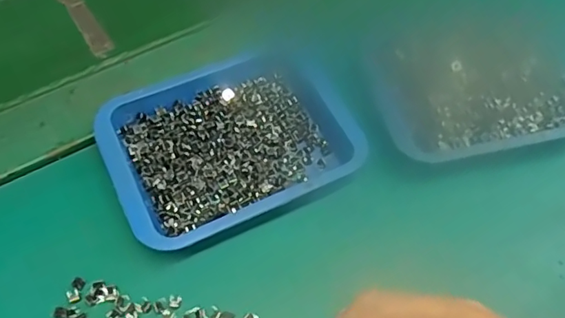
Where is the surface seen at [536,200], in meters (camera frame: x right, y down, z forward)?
(0.169, 0.028, 0.355)

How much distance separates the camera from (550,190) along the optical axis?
35.7 centimetres

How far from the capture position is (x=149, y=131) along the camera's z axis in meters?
0.361

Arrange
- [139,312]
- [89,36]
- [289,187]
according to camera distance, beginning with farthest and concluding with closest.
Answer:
[89,36] > [289,187] > [139,312]

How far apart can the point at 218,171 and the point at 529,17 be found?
20.35 inches

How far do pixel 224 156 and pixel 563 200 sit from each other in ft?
0.741

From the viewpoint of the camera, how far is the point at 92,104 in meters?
0.373

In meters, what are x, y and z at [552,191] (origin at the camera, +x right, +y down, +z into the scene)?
(0.180, 0.022, 0.356)

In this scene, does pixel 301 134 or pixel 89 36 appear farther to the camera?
pixel 89 36

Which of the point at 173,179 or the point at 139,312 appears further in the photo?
the point at 173,179

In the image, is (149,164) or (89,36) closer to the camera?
(149,164)

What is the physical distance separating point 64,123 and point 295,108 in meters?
0.160

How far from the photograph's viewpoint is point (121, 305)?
0.308m

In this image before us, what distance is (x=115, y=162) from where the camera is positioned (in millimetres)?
334

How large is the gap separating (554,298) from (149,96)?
292 millimetres

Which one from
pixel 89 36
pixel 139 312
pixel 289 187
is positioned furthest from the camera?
pixel 89 36

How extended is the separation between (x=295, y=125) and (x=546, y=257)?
0.604ft

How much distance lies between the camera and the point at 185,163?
349 millimetres

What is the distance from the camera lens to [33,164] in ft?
1.149

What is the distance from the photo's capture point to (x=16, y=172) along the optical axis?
34.7 cm

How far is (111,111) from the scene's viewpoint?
1.151 feet

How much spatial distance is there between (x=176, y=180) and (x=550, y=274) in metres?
0.244

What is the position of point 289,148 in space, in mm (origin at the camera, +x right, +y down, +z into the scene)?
(5, -7, 364)
